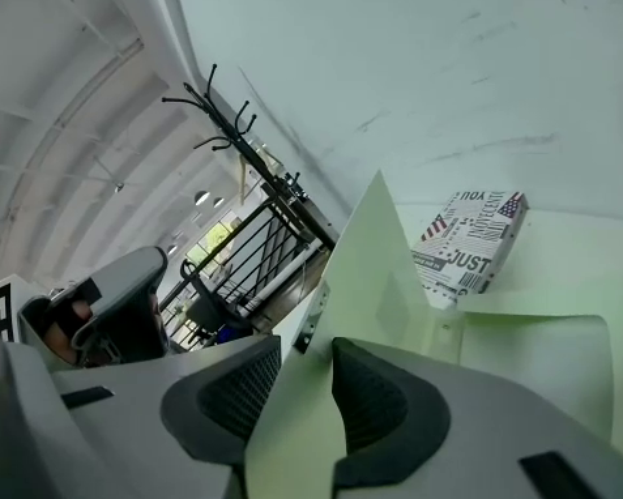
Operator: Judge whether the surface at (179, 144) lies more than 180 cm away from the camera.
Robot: yep
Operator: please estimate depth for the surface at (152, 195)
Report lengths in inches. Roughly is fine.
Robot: about 165 in
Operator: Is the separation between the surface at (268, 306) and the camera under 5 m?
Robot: yep
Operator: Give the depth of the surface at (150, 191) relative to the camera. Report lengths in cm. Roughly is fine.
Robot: about 415 cm
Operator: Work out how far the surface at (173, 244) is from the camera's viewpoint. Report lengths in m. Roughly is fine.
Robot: about 4.67 m
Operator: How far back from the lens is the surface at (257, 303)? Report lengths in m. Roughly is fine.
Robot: about 2.68 m
